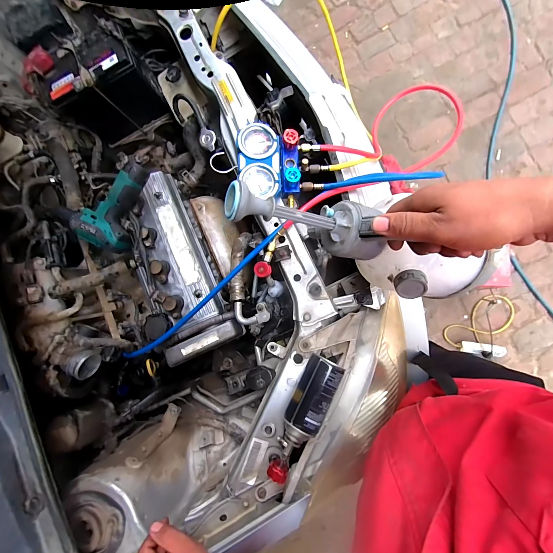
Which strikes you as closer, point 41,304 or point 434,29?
point 41,304

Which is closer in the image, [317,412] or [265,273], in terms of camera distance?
[317,412]

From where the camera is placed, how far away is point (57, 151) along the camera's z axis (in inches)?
25.27

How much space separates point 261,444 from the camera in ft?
1.566

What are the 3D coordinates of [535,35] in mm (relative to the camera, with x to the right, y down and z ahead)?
(1273, -1183, 1325)

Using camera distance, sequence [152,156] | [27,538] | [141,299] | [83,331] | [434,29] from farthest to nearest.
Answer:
[434,29], [152,156], [141,299], [83,331], [27,538]

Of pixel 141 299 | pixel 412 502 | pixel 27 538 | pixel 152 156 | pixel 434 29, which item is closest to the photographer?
pixel 412 502

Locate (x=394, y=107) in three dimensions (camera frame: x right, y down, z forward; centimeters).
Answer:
(61.8, -88.5, 140.8)

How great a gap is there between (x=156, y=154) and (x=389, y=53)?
1.401m

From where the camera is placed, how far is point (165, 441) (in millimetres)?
587

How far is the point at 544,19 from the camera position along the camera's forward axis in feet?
4.316

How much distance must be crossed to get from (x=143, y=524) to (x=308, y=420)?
0.348 m

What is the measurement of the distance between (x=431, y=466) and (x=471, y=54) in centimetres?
191.6

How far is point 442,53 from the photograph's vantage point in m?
1.394

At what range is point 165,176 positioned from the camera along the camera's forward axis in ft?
2.270

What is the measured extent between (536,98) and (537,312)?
40.70 inches

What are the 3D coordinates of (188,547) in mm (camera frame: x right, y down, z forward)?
(-128, 392, 389)

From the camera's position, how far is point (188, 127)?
0.690 meters

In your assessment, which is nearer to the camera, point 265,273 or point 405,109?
point 265,273

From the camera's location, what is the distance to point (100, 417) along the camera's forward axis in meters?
0.575

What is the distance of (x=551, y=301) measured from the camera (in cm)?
127.7

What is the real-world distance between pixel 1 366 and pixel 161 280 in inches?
11.12

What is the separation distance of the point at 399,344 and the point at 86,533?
26.03 inches
